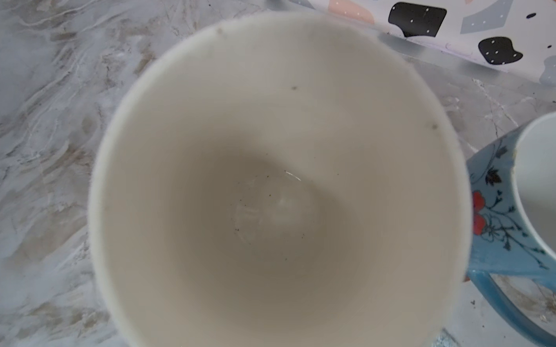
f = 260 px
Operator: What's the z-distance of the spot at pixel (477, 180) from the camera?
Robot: 6.0 inches
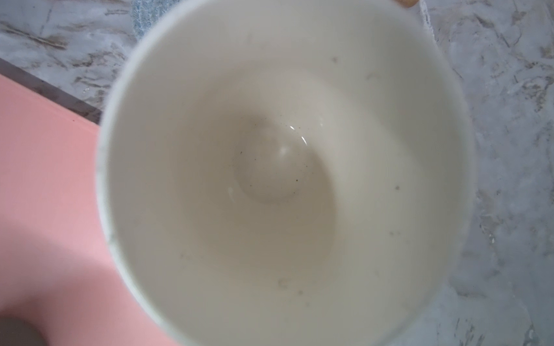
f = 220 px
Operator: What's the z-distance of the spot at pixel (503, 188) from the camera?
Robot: 9.1 inches
